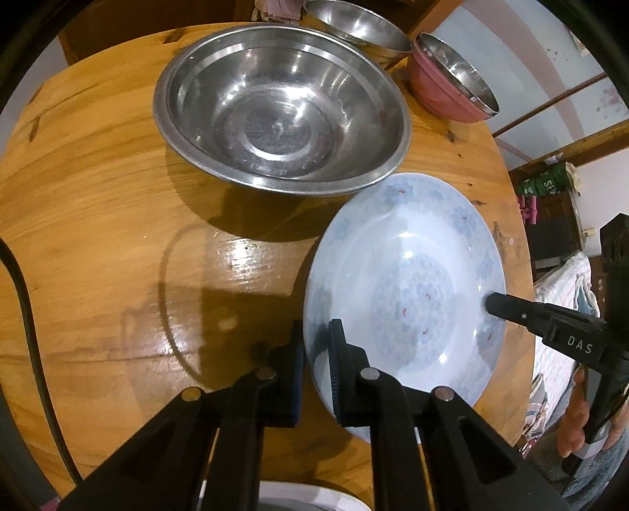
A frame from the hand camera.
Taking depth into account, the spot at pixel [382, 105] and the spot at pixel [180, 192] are 14.2 cm apart.
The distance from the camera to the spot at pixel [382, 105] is 13.3 cm.
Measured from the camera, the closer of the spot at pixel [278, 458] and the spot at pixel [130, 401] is the spot at pixel [130, 401].
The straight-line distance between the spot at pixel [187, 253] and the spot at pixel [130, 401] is 10.3 cm.
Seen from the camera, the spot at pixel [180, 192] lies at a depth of 12.6 cm.
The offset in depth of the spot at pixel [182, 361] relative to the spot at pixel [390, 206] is -3.0 cm.
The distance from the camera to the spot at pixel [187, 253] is 12.4 cm.
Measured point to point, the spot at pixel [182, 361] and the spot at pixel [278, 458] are 9.1 cm apart.
